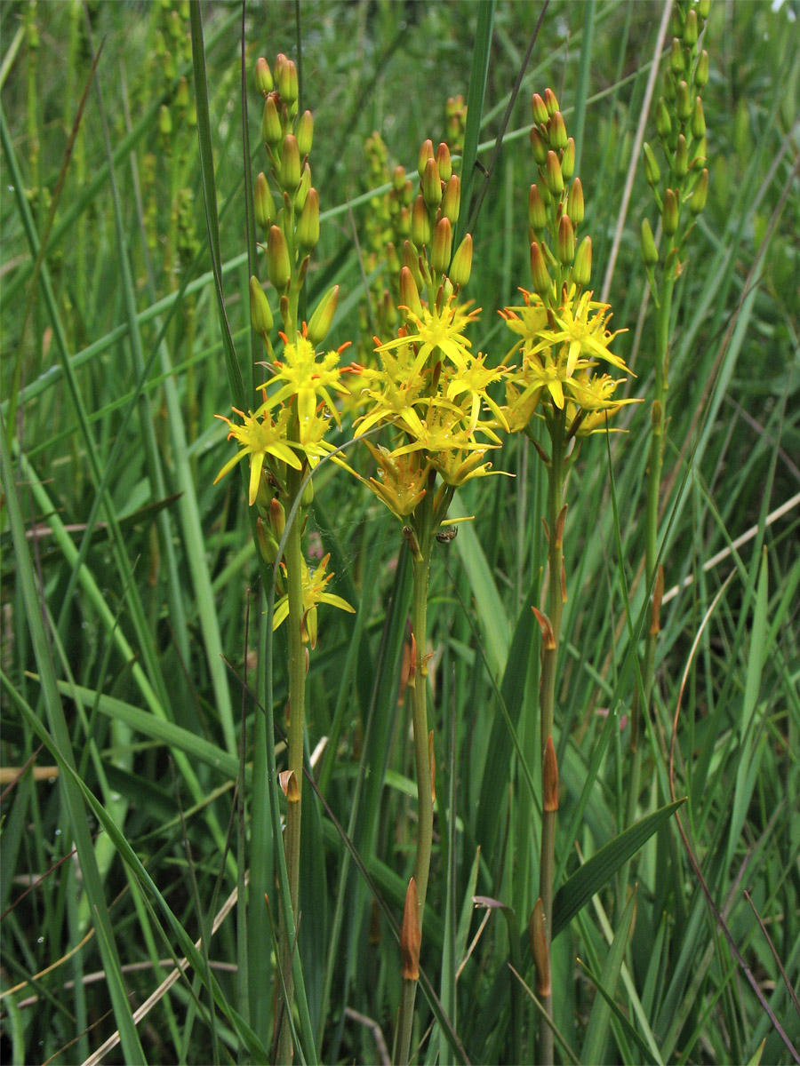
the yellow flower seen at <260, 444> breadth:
0.013 meters
